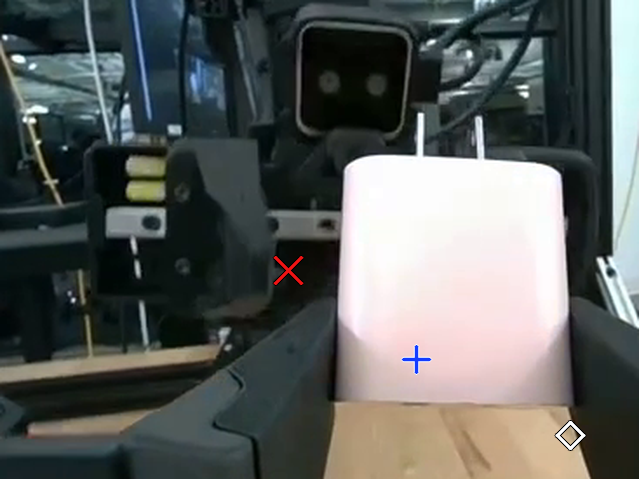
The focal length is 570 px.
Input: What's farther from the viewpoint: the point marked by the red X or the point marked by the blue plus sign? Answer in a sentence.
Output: Out of the point marked by the red X and the point marked by the blue plus sign, the one further from the camera is the point marked by the red X.
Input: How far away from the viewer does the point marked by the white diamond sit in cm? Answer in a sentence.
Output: Judging by eye, the point marked by the white diamond is 45.3 centimetres from the camera.
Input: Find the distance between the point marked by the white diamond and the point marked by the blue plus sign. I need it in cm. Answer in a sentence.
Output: A straight line from the point marked by the white diamond to the point marked by the blue plus sign would be 44.1 centimetres long.
